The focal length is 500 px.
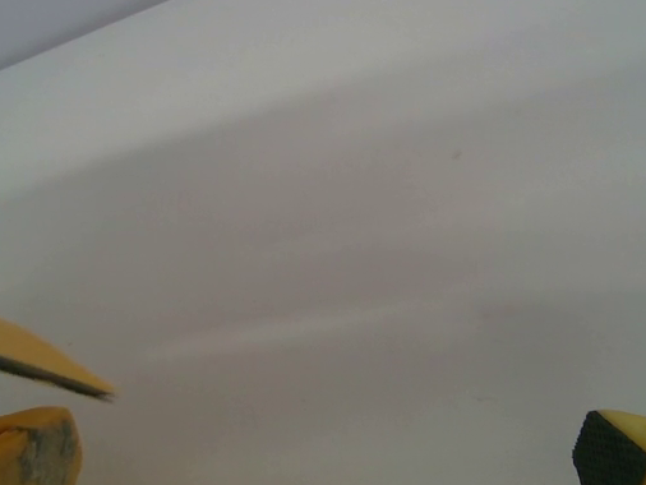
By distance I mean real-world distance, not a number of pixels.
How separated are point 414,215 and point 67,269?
0.220m

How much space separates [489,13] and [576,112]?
95mm

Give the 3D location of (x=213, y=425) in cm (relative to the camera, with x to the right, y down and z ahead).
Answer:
(-4.8, 8.1, 21.9)

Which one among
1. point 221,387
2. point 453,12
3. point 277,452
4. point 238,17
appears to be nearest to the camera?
point 277,452

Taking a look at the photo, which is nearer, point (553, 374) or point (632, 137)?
point (553, 374)

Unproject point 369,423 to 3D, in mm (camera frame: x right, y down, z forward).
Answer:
(18, 71, 194)

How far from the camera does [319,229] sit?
25.4 cm

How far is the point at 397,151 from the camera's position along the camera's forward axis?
0.262 meters

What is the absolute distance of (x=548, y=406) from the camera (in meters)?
0.174

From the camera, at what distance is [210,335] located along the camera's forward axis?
9.65 inches

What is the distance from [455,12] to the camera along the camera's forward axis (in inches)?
11.91

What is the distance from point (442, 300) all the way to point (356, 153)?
0.330 ft

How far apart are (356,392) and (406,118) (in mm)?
149

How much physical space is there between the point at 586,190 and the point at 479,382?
0.095 m

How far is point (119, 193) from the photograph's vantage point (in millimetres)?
333

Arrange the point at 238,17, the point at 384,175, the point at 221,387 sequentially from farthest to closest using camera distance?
the point at 238,17
the point at 384,175
the point at 221,387

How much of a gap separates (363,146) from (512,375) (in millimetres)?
144

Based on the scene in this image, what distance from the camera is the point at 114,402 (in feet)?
0.804

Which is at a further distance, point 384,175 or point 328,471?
point 384,175

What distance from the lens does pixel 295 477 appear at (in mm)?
193

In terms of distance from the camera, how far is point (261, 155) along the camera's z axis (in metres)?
0.300

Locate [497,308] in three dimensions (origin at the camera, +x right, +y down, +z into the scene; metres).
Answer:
(0.070, 0.026, 0.199)

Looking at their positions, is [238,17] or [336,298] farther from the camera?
[238,17]
